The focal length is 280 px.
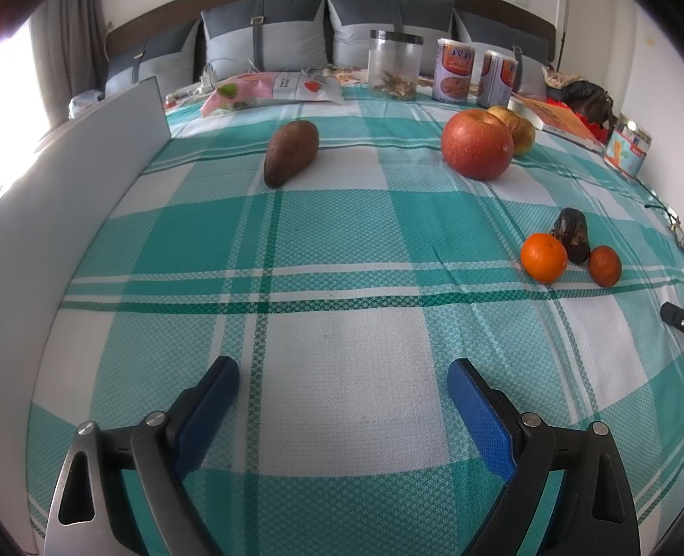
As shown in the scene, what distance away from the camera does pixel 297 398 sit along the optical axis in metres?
0.107

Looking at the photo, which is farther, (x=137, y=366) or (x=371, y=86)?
(x=371, y=86)

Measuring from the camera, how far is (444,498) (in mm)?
78

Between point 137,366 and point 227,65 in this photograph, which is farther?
point 227,65

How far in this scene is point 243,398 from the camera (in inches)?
4.19

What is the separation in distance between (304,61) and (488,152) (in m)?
1.107

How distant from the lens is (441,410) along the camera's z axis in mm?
102

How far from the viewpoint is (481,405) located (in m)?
0.077

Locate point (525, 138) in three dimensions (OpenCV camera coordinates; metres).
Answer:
(0.207, -0.159, 0.235)

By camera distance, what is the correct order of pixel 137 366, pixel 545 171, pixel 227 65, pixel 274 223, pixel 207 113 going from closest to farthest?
pixel 137 366 < pixel 274 223 < pixel 545 171 < pixel 207 113 < pixel 227 65

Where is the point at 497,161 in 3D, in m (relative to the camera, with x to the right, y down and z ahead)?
(0.130, -0.099, 0.193)

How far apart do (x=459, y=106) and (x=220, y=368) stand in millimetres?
494

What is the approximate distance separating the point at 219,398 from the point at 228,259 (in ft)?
0.293

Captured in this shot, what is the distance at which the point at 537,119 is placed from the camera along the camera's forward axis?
362 mm

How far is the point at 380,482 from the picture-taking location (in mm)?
84

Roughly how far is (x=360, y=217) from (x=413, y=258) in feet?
0.149

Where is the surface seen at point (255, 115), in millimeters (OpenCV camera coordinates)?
(-120, -227, 327)

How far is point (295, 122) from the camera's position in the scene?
0.205 meters

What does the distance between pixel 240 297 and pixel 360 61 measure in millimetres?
1213

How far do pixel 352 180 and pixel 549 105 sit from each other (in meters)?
0.620

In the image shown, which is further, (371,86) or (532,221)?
(371,86)

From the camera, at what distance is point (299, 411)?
10.4 centimetres

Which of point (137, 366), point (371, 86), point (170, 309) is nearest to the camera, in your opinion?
point (137, 366)
